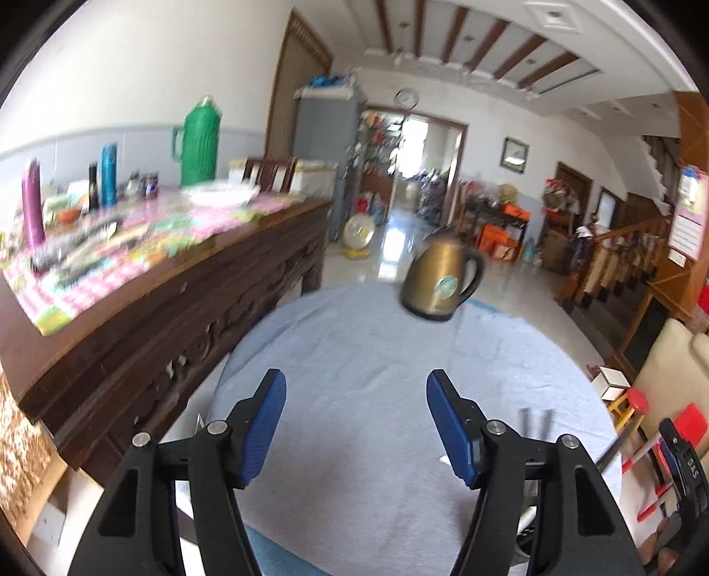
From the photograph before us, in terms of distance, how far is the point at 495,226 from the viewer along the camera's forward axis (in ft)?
12.011

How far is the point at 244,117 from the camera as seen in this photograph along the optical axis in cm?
159.7

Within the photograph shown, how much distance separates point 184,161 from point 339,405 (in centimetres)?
82.8

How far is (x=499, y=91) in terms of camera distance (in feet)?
9.037

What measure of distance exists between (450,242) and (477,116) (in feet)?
14.267

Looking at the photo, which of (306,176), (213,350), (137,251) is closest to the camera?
(137,251)

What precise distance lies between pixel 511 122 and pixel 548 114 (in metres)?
0.749

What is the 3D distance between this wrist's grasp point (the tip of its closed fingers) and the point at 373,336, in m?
0.448

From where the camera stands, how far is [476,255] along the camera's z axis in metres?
0.643

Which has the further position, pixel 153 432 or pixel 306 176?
pixel 306 176

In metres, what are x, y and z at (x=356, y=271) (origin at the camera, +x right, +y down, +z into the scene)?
(0.027, -0.286, 2.383)

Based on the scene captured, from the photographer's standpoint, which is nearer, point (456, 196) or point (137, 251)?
point (137, 251)

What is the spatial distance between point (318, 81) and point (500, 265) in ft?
10.787

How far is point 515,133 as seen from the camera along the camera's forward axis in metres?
3.257

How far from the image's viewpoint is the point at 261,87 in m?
1.621

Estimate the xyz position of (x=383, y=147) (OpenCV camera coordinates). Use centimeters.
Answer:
(48.0, -258.2, 393.0)

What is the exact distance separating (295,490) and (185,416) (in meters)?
0.218

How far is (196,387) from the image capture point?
0.374 m

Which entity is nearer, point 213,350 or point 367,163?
point 213,350

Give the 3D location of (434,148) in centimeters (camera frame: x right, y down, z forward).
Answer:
(135.5, -260.5, 387.7)

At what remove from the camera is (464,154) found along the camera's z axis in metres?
3.691

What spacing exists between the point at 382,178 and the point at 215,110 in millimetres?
3866

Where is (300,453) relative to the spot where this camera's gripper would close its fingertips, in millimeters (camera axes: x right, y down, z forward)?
(-70, 162, 188)

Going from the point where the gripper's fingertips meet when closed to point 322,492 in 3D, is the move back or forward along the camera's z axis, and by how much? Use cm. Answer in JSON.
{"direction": "forward", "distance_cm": 14.3}

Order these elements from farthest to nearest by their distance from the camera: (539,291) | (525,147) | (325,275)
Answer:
(525,147) → (539,291) → (325,275)

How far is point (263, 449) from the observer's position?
79mm

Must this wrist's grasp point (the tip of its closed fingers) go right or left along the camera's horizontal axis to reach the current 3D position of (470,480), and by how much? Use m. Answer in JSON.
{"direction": "right", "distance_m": 0.034}
